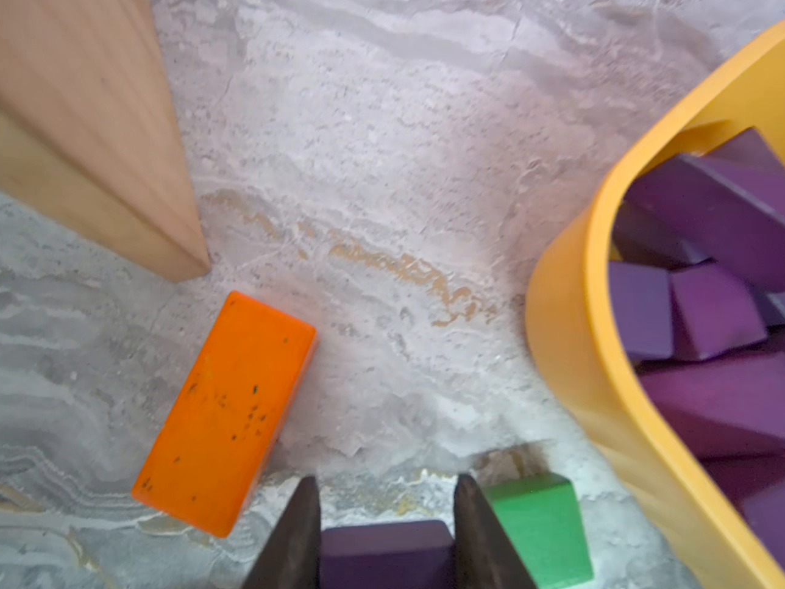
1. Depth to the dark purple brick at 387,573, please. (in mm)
Its depth is about 80 millimetres.
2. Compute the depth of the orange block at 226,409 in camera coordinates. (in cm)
Its depth is about 12.0 centimetres.
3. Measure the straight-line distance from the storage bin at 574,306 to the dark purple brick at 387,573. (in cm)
Approximately 7.5 centimetres.
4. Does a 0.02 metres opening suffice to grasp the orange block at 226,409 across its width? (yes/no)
no
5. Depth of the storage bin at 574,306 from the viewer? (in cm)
Looks like 11.2 centimetres.
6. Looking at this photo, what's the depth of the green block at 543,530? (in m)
Close to 0.136 metres.
